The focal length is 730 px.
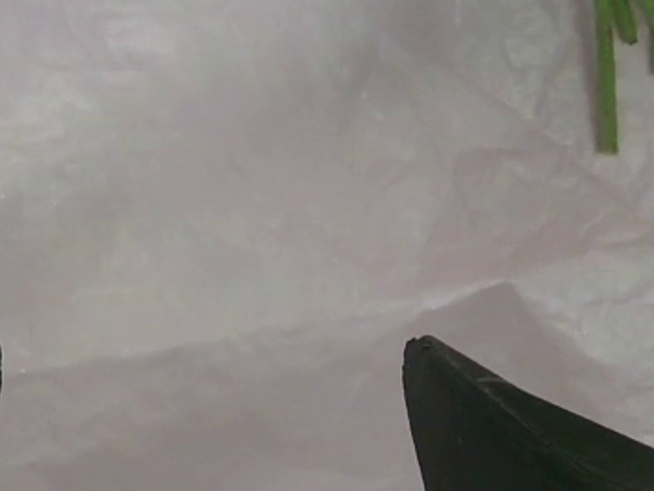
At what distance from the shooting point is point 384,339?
12.81 inches

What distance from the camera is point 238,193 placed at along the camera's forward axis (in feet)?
0.978

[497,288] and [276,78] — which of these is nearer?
[276,78]

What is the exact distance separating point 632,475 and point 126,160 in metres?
0.249

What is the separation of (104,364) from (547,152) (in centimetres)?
21.3

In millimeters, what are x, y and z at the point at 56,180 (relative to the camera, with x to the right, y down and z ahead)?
(-115, -28, 298)

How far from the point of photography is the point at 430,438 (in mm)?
135

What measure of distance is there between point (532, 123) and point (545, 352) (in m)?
0.102

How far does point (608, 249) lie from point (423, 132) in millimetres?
89

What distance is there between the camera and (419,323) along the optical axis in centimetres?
32.1

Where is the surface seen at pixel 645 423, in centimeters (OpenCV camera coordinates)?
(13.9, 7.8, 33.7)

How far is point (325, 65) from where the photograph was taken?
278 mm

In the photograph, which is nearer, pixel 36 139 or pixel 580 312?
pixel 36 139

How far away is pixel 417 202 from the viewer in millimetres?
298

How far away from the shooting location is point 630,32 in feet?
0.884

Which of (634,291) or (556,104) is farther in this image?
(634,291)

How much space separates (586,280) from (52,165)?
0.226 meters

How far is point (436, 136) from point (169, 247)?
119 mm

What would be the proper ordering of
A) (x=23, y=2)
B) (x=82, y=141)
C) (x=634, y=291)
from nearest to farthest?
(x=23, y=2) < (x=82, y=141) < (x=634, y=291)

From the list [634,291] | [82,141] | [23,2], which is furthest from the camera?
[634,291]

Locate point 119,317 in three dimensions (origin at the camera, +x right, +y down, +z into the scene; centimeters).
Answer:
(-9.5, 3.3, 32.4)

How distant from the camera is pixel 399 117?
0.284 m

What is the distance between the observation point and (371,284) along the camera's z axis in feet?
1.031
